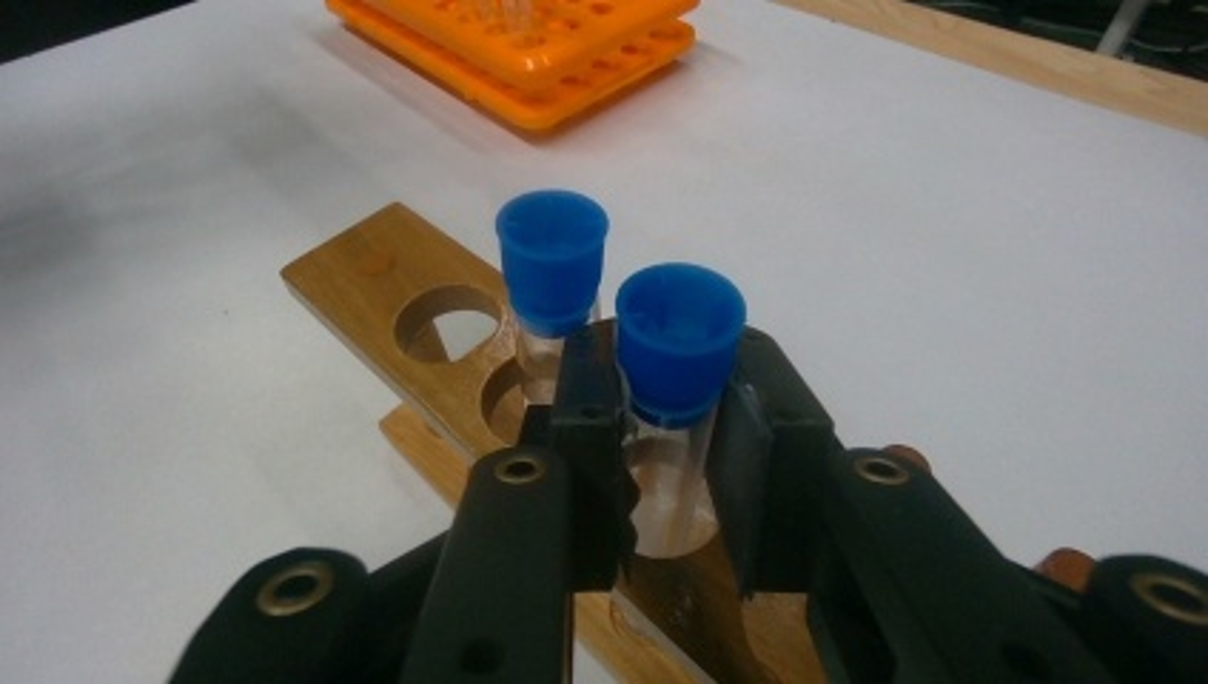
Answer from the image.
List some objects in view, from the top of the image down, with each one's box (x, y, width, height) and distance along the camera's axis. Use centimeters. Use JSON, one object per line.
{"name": "orange plastic rack", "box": [328, 0, 370, 131], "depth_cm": 28.5}
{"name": "wooden test tube rack", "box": [282, 205, 541, 476], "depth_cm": 14.3}

